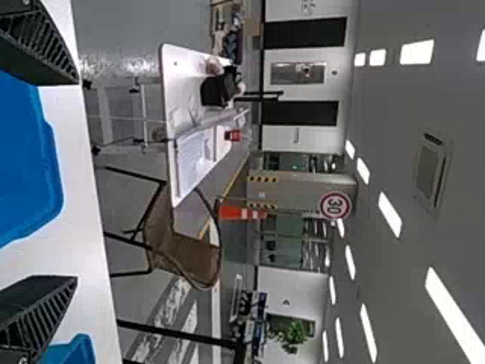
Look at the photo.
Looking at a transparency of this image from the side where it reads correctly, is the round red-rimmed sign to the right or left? right
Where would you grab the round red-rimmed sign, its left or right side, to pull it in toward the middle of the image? left
